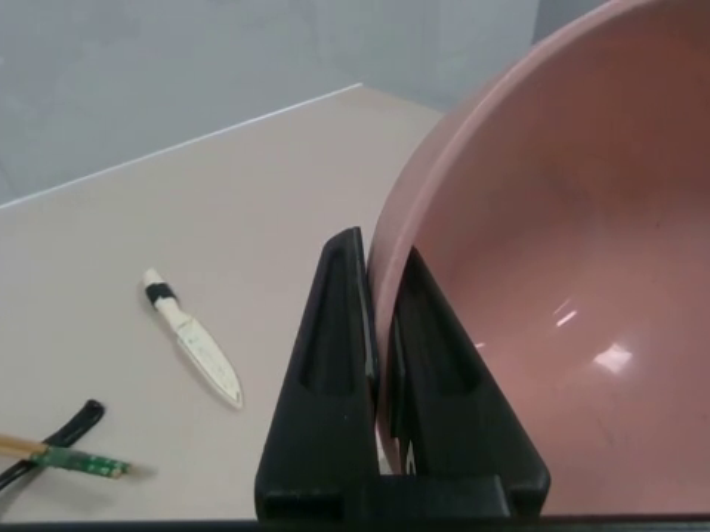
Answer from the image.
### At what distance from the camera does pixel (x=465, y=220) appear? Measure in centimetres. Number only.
14.1

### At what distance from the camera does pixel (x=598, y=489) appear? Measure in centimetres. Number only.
14.9

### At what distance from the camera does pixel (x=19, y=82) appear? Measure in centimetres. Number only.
56.4

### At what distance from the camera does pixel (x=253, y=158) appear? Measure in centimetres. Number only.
71.6

